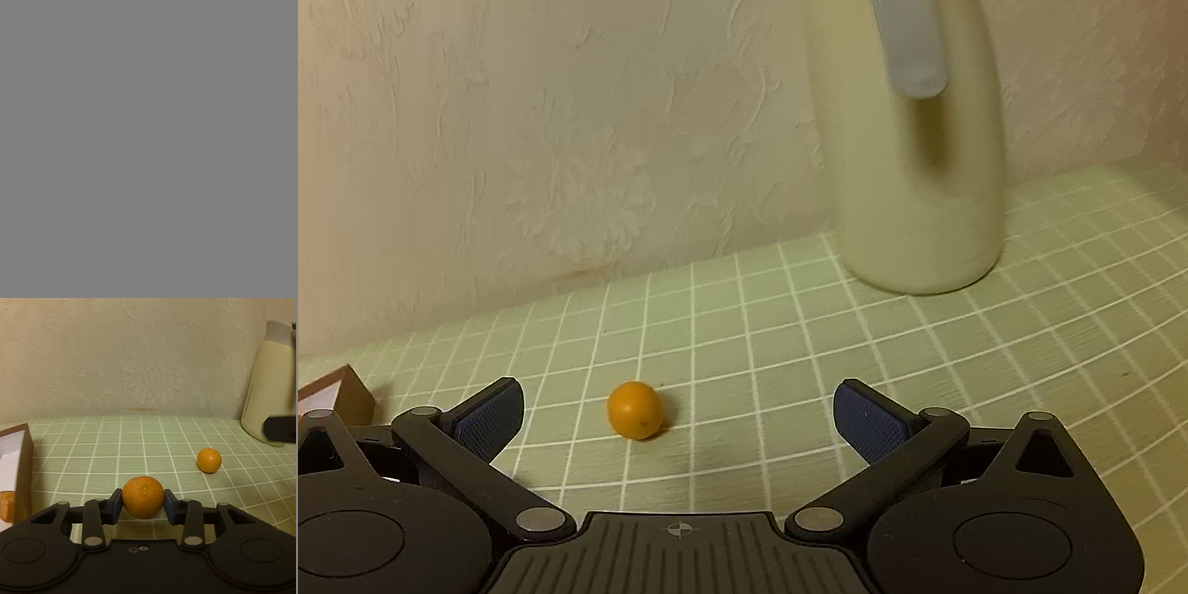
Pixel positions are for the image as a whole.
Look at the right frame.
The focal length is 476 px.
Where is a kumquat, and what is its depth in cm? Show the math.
Location: (634, 409)
Edges: (630, 380), (641, 441)
Size in the image = sqrt((641 - 630)**2 + (441 - 380)**2) = 62 px
True size ~ 3.5 cm
Depth = focal length * true size / size in the image = 476 * 3.5 / 62 = 26.9 cm
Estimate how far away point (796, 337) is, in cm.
29.5
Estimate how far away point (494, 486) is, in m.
0.065
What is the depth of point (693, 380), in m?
0.290
